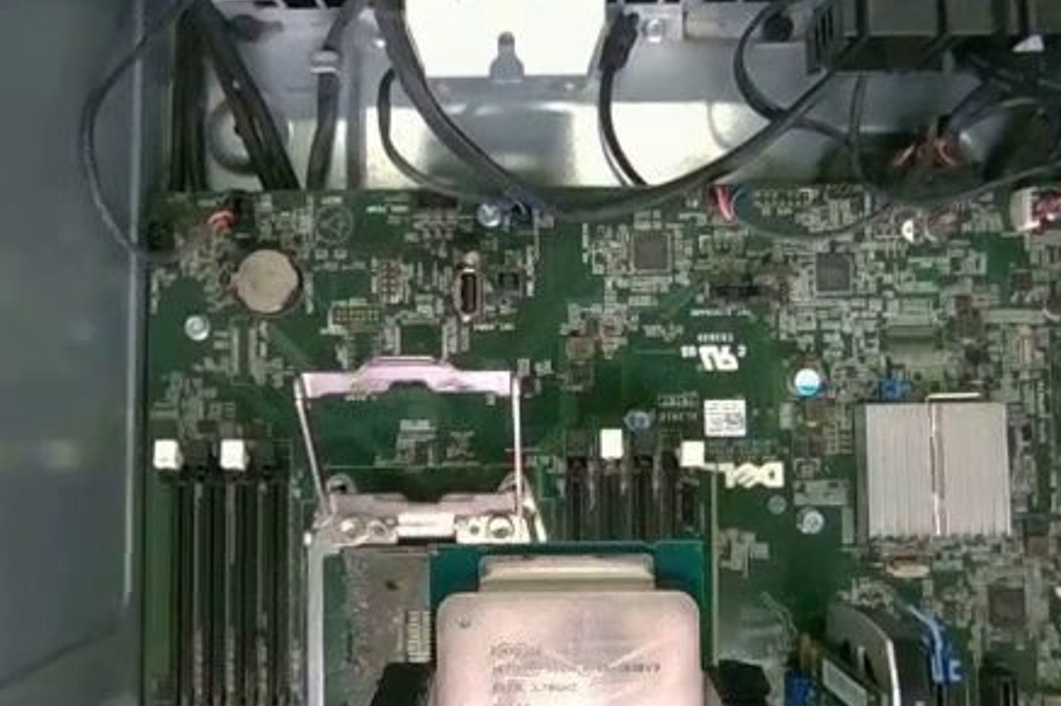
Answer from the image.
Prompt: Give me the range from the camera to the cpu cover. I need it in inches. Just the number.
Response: 11.9

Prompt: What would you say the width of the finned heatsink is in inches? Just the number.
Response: 1.8

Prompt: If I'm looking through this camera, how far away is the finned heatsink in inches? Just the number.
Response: 11.6

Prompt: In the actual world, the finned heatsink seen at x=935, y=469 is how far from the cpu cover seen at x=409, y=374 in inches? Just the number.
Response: 6.5

